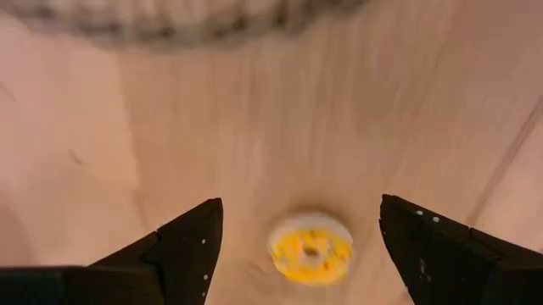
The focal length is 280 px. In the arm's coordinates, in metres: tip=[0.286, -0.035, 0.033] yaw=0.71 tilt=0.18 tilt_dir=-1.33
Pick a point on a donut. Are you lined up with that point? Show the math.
Donut: at (310, 248)
Where the gripper would land: (299, 151)
Error right in the image ≈ 0.009 m
Error up in the image ≈ -0.062 m
Image right, in the arm's axes = (cos(yaw), sin(yaw)) = (cos(0.71), sin(0.71)) = (0.758, 0.652)
Image up, in the arm's axes = (-sin(yaw), cos(yaw)) = (-0.652, 0.758)
Move = error right · image right + error up · image up = 0.009 · (0.758, 0.652) + (-0.062) · (-0.652, 0.758) = (0.047, -0.041) m
Target = tip + move = (0.286, -0.035) + (0.047, -0.041) = (0.333, -0.076) m
Length of the move = √(0.047² + (-0.041)²) = 0.062 m
Lined up (within 0.02 m)? 0.062 ≥ 0.02, so no
